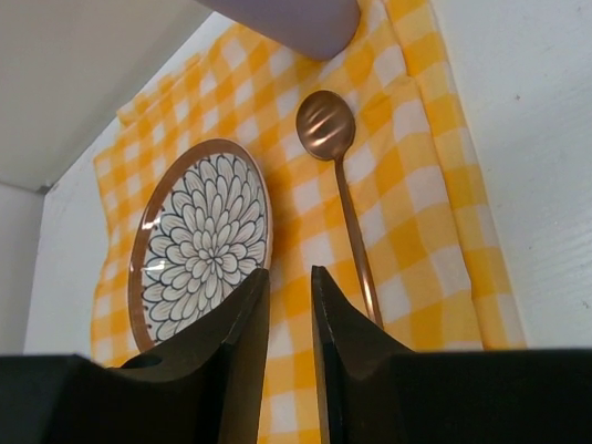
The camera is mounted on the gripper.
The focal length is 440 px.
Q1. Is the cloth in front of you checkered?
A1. Yes, it's checkered.

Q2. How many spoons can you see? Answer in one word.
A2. One

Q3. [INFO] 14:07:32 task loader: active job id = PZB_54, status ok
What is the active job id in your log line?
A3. PZB_54

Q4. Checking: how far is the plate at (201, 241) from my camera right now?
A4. 41.7 cm.

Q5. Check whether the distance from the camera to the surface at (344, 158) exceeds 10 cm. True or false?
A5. True.

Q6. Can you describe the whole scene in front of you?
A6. A checkered yellow and white cloth lies on a white surface, with a brown-rimmed dish bearing a petal pattern and a long-handled, copper-coloured spoon on it. Part of a purplish-grey object shows at the top edge. My dark gripper fingers reach in from the bottom of the view.

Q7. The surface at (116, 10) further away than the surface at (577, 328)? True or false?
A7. True.

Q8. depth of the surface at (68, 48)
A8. 58.9 cm.

